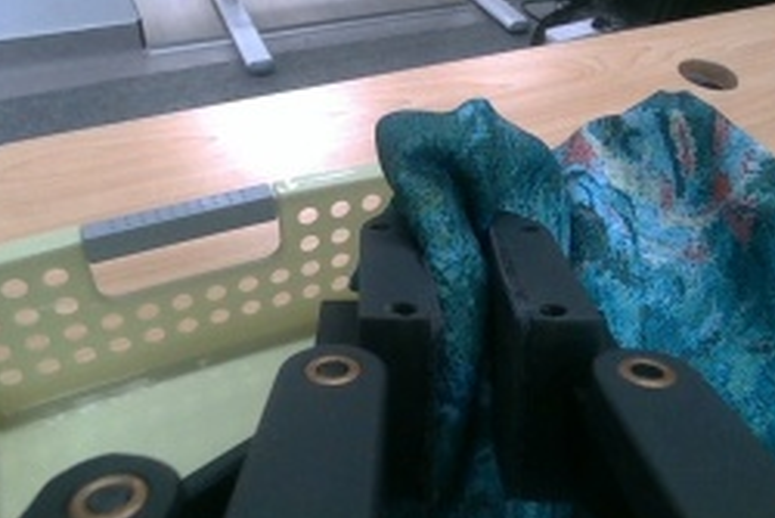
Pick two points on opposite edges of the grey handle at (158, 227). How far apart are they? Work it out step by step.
Physical span ≈ 7.5 cm
Edges: (86, 244), (273, 202)
Span in the image = √((273 − 86)² + (244 − 202)²) = 192 px
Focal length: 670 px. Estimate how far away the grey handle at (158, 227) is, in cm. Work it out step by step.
Depth = focal length × physical span ÷ span in the image = 670 × 7.5 ÷ 192 = 26.2 cm
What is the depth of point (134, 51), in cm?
171.3
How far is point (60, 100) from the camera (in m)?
1.552
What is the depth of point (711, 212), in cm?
16.3
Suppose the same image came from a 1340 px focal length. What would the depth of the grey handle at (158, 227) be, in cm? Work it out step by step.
Depth = focal length × physical span ÷ span in the image = 1340 × 7.5 ÷ 192 = 52.3 cm
